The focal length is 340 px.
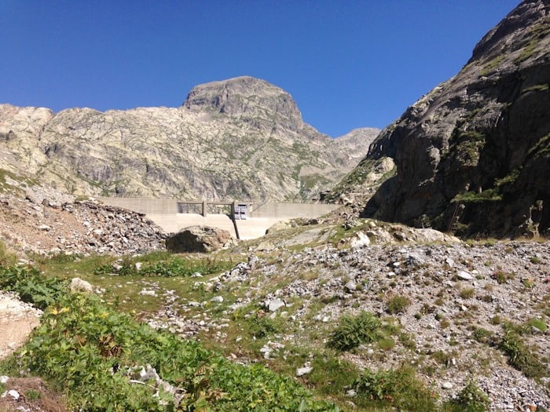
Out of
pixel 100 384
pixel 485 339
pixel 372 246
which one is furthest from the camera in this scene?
pixel 372 246

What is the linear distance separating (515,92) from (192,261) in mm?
40088

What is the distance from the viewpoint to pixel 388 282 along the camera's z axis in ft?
43.0

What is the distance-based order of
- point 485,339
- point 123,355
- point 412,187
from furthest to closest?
point 412,187 → point 485,339 → point 123,355

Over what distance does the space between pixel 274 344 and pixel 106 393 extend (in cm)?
734

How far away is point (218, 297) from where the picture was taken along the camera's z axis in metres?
16.1

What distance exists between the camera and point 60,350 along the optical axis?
550 cm

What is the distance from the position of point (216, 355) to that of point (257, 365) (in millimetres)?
1052

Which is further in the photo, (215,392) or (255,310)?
(255,310)

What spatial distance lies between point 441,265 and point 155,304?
12.7 m

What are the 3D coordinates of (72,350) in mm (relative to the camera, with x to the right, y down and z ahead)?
(-3454, 2468, 5805)

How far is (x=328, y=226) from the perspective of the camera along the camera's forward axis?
3709 centimetres

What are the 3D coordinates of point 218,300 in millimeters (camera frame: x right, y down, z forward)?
(-2666, 4450, 15914)

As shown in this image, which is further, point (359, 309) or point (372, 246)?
point (372, 246)

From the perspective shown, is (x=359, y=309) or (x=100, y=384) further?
(x=359, y=309)

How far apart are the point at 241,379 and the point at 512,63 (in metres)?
51.5

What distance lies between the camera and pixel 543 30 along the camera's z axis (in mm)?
47031

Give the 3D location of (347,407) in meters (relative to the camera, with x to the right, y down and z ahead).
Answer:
(1.70, 4.72, 7.94)

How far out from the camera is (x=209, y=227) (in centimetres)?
3897

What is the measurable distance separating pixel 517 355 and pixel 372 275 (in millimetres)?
5516

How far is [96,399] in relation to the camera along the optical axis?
4.52 metres

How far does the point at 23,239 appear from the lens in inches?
982

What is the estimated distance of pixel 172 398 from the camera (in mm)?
4941
